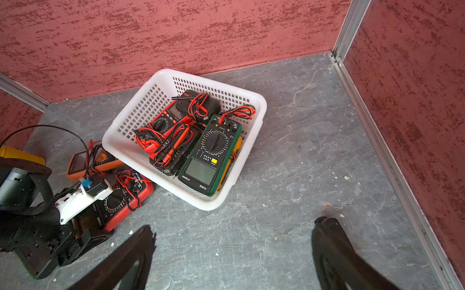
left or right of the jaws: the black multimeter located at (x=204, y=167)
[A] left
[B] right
[A] left
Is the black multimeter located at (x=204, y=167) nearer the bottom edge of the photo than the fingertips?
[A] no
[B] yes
[A] no
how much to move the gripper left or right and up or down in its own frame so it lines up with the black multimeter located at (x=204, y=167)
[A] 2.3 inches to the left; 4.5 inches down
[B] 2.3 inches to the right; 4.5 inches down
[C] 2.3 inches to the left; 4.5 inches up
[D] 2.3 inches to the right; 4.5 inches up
[A] 2.3 inches to the left; 4.5 inches down
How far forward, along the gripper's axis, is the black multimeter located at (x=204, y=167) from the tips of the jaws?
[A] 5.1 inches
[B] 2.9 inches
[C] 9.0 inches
[C] 9.0 inches
